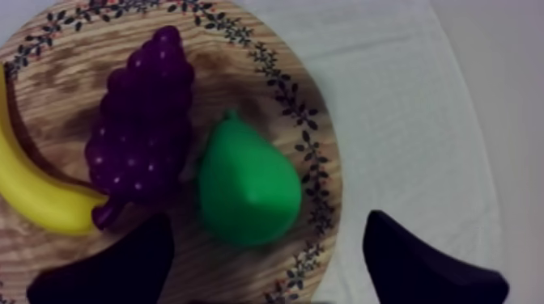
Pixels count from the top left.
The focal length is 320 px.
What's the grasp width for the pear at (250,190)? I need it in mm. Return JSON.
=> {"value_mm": 64}
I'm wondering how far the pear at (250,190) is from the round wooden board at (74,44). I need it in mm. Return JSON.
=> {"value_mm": 166}
